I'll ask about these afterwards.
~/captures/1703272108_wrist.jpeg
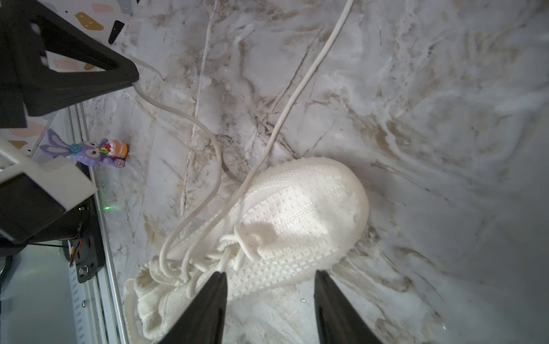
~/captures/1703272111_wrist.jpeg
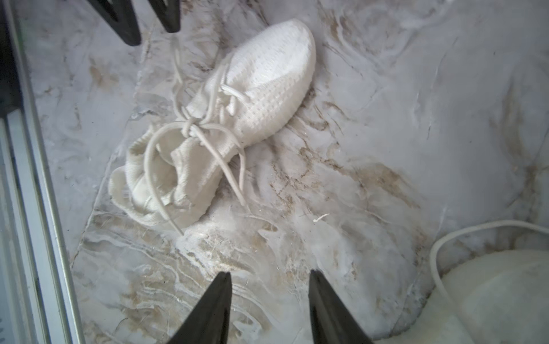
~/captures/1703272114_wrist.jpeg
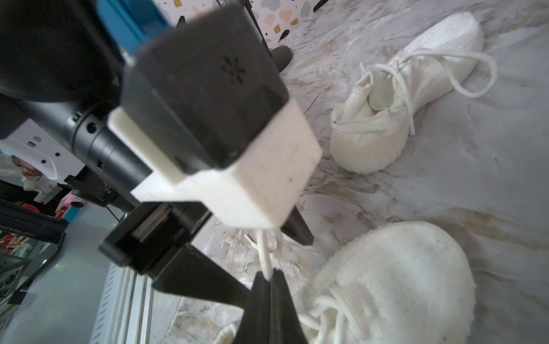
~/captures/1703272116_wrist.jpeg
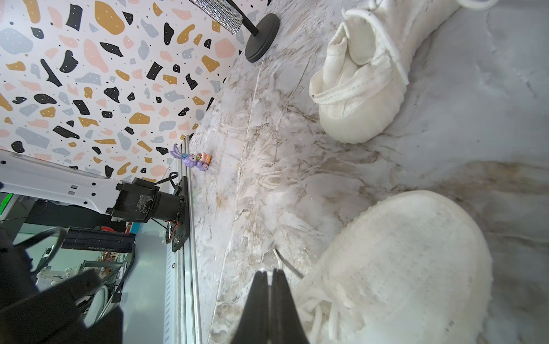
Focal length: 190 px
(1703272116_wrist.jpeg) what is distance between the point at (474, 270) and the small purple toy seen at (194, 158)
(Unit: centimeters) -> Estimated: 47cm.
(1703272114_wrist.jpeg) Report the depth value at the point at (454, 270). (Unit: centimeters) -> It's 13cm away.
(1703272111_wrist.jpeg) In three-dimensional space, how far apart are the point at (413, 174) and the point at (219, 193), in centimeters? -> Best guess: 20cm.
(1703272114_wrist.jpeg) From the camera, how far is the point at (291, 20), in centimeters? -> It's about 63cm away.
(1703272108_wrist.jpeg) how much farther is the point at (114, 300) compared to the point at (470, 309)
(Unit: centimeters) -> I'd say 17cm.
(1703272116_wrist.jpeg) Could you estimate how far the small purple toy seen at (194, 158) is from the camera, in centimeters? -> 47cm.
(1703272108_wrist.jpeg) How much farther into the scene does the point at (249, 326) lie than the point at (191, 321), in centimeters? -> Roughly 13cm.
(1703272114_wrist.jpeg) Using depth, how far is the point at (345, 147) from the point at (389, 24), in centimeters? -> ~31cm
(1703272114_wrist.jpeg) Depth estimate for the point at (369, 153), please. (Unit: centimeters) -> Roughly 20cm.
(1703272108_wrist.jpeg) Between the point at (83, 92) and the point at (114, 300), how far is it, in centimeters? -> Around 30cm.
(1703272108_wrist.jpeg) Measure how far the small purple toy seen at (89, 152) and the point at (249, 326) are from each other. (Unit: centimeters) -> They're about 31cm apart.
